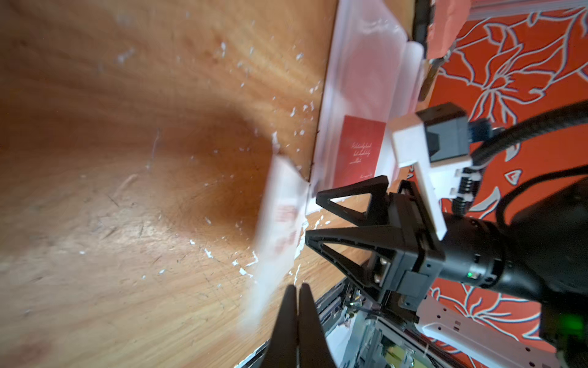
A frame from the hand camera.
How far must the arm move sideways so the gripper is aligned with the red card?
9.3 centimetres right

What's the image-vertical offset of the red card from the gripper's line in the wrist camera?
0.9 centimetres up

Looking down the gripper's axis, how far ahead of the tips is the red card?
22.5 centimetres

